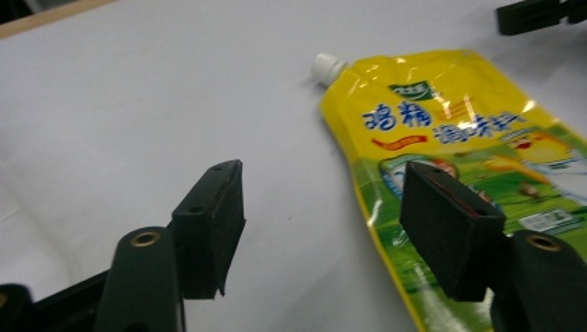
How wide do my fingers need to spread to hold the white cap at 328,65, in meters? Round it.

The breadth of the white cap at 328,65 is about 0.02 m.

